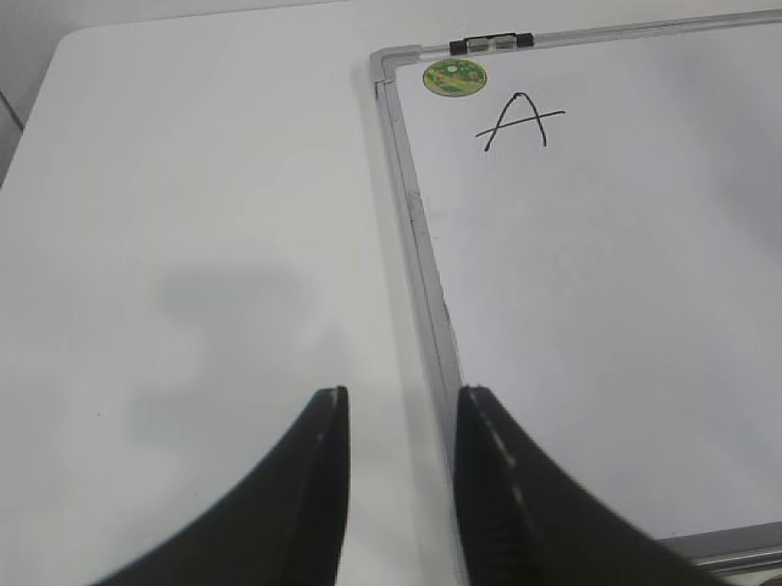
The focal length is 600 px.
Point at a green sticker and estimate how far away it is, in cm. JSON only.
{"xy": [455, 78], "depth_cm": 55.4}
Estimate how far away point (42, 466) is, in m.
0.332
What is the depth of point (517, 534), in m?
0.072
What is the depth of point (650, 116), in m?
0.516
